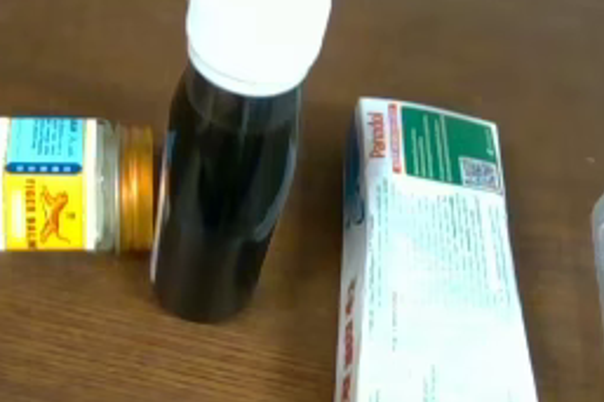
Planning a pinch grasp: is the green label seen at <452, 156> narrower than the 0.61 inches finger gap? Format: JSON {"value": false}
Calculate the distance from the white cap seen at <259, 1> to the green label seen at <452, 156>. I need it in inches. No need to be exact. Format: JSON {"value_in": 5}
Ranking the small yellow-labelled jar seen at <59, 168> and the green label seen at <452, 156> by distance from the camera, which comes out farther? Format: JSON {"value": "green label"}
In this picture, how far from the camera is the white cap seen at <259, 1>? I need it in inches. No need to be exact. Format: JSON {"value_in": 6}
